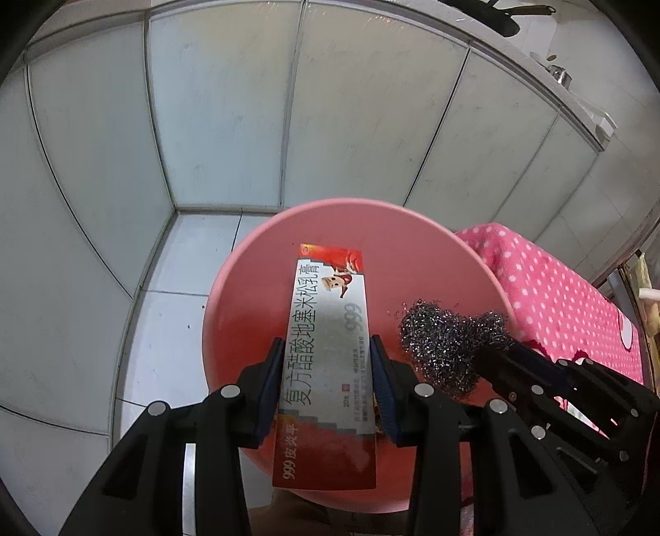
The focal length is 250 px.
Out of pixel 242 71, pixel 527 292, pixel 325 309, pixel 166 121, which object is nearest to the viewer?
pixel 325 309

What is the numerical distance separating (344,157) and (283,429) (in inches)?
26.91

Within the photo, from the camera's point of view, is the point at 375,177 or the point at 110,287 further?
the point at 375,177

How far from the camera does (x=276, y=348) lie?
0.106 metres

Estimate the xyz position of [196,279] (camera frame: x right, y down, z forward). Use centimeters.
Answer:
(-37.4, -0.1, 65.8)

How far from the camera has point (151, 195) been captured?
56.9 cm

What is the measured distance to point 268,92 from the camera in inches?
18.56

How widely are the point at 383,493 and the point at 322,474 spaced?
60 mm

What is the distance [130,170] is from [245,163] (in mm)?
327

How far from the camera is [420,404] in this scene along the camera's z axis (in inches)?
2.76

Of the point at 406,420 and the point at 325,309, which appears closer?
the point at 406,420

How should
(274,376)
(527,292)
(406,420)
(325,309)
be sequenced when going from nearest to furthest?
(406,420), (274,376), (325,309), (527,292)

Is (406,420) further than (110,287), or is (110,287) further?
(110,287)

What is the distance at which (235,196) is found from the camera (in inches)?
28.93

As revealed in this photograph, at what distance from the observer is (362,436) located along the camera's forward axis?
8.9 cm

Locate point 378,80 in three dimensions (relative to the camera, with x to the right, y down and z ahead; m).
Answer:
(0.120, -0.466, 0.452)

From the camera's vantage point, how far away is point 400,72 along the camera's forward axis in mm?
430

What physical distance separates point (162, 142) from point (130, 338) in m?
0.551

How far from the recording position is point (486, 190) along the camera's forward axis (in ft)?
2.344

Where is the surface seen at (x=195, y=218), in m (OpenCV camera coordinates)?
(-0.458, -0.212, 0.777)

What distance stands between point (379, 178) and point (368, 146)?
0.114m

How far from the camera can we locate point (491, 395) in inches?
5.62

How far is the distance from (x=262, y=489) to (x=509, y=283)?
59.0 cm
